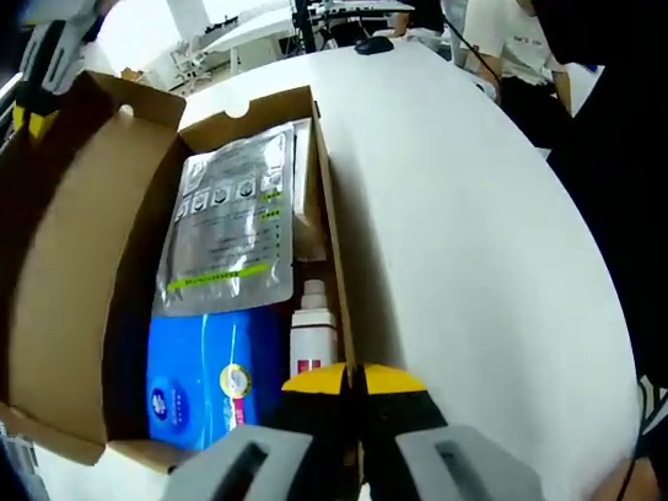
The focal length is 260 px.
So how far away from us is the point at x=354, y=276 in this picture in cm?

20.4

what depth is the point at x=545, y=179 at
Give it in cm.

22.0

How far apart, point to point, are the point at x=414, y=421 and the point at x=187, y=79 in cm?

421.9

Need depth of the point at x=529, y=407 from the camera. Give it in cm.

12.1

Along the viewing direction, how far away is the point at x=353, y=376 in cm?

10.5

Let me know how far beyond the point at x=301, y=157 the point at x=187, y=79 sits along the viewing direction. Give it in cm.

247.3

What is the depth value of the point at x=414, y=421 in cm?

6.5

